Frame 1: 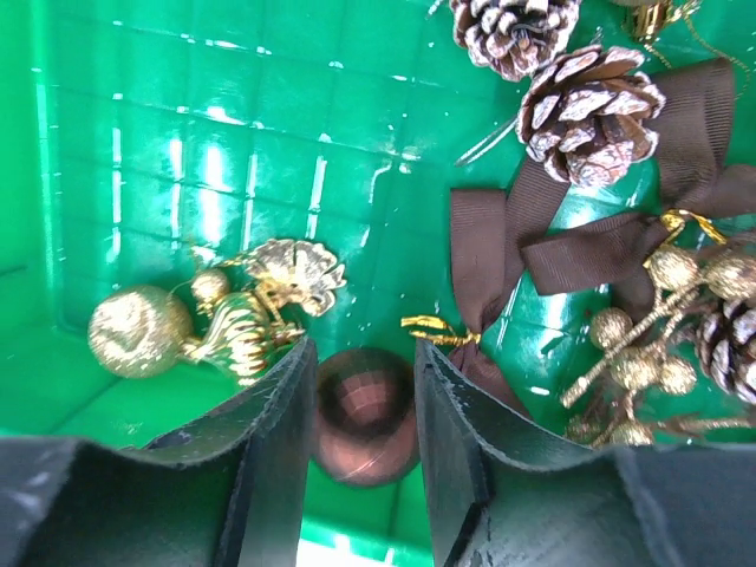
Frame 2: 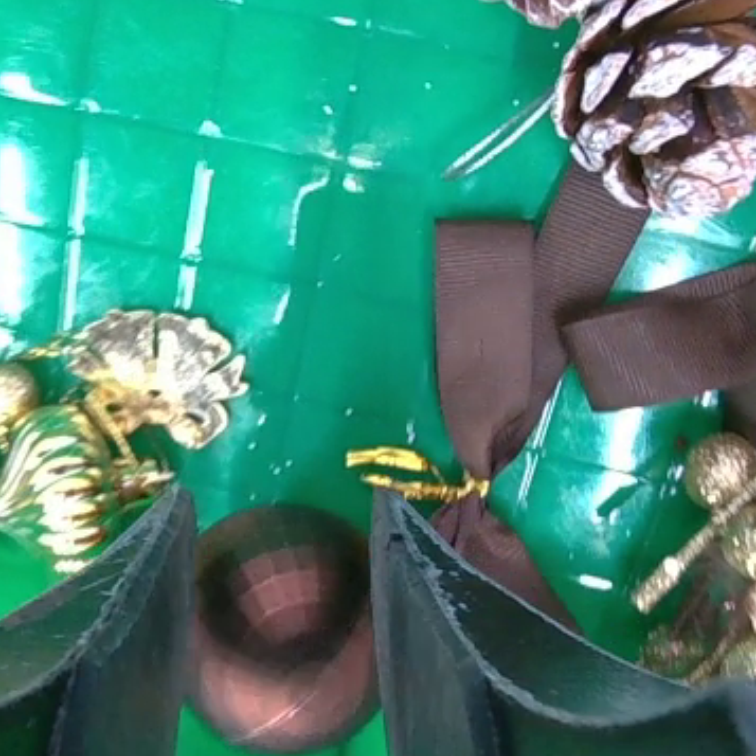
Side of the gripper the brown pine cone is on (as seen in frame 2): right
